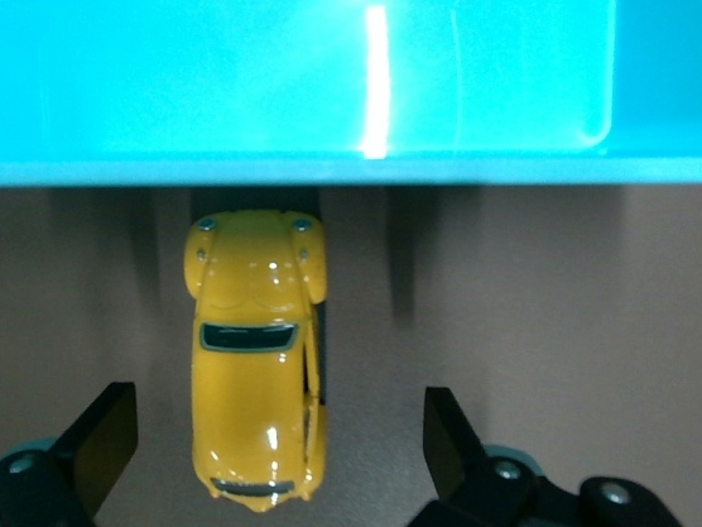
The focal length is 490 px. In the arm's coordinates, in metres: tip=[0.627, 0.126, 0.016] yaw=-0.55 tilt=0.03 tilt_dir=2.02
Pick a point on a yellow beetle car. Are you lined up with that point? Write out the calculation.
Yellow beetle car: pixel (258, 355)
Where the gripper would land: (281, 414)
Offset right in the picture ≈ -0.005 m
Offset up in the picture ≈ 0.024 m
Picture right, in the arm's axes = (cos(yaw), sin(yaw)) = (cos(-0.55), sin(-0.55)) = (0.853, -0.523)
Picture up, in the arm's axes = (-sin(yaw), cos(yaw)) = (0.523, 0.853)
Move = offset right × picture right + offset up × picture up = -0.005 × (0.853, -0.523) + 0.024 × (0.523, 0.853) = (0.008, 0.023) m
Target = tip + move = (0.627, 0.126) + (0.008, 0.023) = (0.635, 0.149) m
Length of the move = √(0.008² + 0.023²) = 0.024 m
Lined up (within 0.02 m)? 0.024 ≥ 0.02, so no
